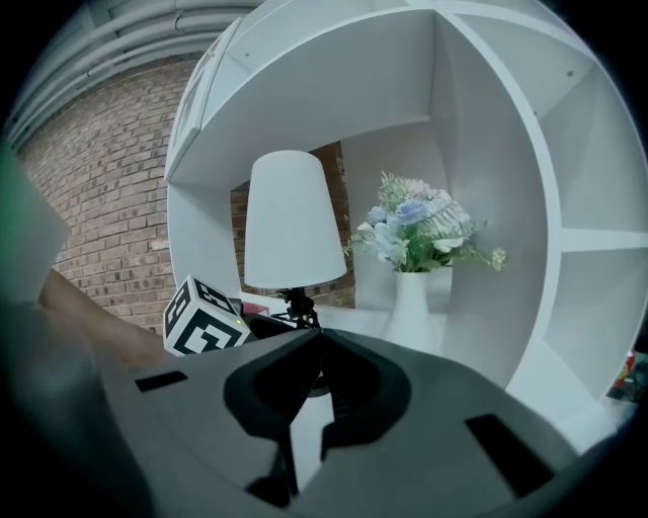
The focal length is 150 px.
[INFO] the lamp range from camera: 16.6 centimetres
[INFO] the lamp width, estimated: 11.6 centimetres
